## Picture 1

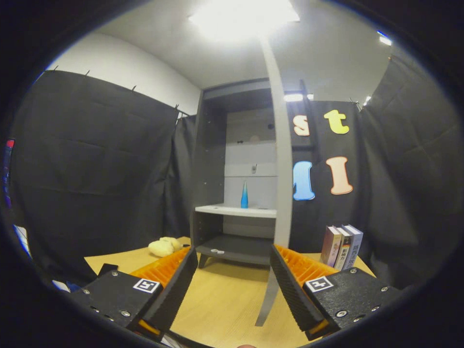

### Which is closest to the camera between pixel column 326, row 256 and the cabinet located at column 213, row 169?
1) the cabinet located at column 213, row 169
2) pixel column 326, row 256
2

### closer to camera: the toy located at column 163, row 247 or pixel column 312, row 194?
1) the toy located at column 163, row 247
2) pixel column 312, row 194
1

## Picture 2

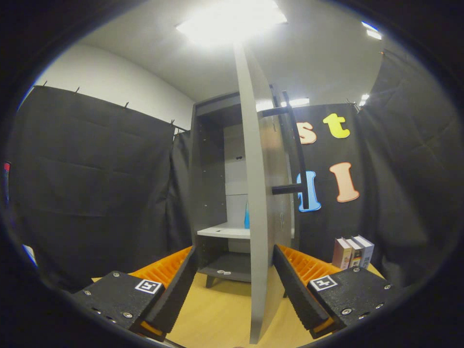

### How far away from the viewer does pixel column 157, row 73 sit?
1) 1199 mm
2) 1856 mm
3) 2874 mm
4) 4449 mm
2

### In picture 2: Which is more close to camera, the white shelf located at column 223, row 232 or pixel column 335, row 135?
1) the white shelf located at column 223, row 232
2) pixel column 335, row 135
1

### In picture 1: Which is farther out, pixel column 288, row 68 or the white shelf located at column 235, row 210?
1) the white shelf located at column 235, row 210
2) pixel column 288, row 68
2

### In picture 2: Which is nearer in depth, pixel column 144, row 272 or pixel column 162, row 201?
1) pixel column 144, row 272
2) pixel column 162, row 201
1

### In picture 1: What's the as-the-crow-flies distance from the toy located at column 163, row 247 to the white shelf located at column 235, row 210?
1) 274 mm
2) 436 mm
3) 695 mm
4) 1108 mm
2

